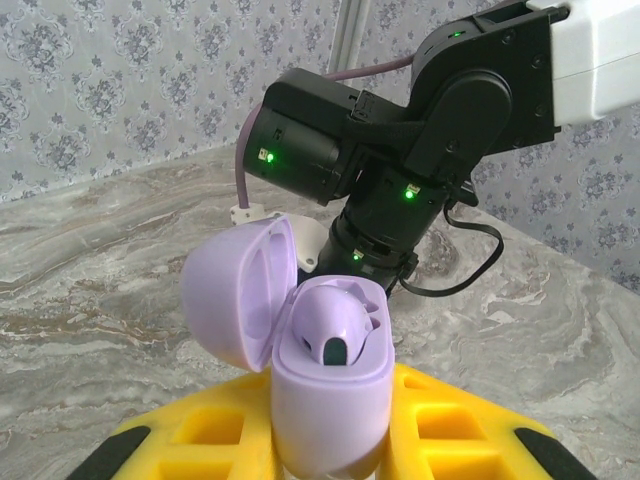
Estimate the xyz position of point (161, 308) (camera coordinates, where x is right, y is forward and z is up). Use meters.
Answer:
(-0.163, 0.391, -0.068)

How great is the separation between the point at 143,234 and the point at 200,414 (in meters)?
0.452

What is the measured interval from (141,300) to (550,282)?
531 mm

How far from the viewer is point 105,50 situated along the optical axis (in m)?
0.488

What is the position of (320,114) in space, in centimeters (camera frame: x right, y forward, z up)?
(-0.2, 22.1, 7.1)

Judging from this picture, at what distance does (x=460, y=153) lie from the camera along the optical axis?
194mm

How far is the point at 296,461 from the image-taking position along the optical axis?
0.062 m

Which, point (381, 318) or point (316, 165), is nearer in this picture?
point (381, 318)

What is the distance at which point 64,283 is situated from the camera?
392 millimetres

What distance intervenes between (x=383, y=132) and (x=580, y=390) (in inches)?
14.96

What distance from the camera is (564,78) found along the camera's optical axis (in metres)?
0.177

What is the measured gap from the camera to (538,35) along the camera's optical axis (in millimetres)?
169

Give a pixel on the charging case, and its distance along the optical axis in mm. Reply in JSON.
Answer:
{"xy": [330, 405], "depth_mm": 56}

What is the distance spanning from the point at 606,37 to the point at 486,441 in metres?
0.188

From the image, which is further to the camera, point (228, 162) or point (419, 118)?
point (228, 162)

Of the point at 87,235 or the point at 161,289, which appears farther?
the point at 87,235

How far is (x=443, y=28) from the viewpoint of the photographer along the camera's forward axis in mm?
215

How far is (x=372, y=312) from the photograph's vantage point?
0.247ft
